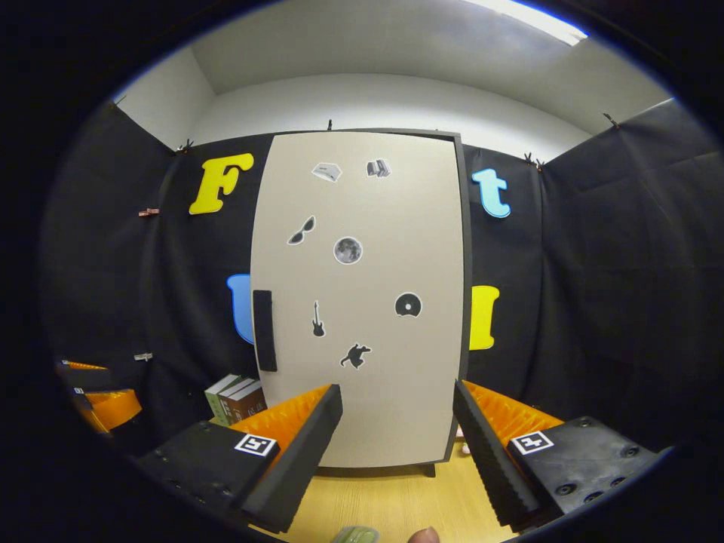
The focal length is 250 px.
<question>the depth at the black handle near (264, 329)? [cm]</question>
<answer>38.5 centimeters</answer>
<question>From where this photo was taken, how far away is the cabinet door near (363, 302)? [cm]</question>
<answer>40.0 centimeters</answer>
<question>From where the camera is, is the surface at (476, 305) the more distant one compared to the surface at (467, 411)?</question>
<answer>Yes</answer>
<question>depth of the surface at (319, 140)
[cm]</question>
<answer>40.5 centimeters</answer>
<question>Depth of the surface at (411, 398) from the viewer? [cm]</question>
<answer>38.9 centimeters</answer>
<question>Estimate the true distance between the black handle near (264, 329) and the cabinet door near (363, 302). [cm]</question>
<answer>18.1 centimeters</answer>
<question>Which is closest to the camera between the surface at (419, 390) and the surface at (490, 370)?</question>
<answer>The surface at (419, 390)</answer>
